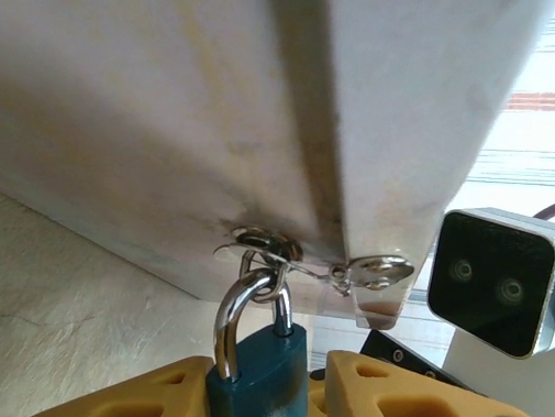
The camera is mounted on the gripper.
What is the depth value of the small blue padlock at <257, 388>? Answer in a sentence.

Relative to the camera, the small blue padlock at <257, 388> sits at a depth of 3.2 in.

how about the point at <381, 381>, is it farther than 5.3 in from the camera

No

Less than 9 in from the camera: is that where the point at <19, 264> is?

Yes

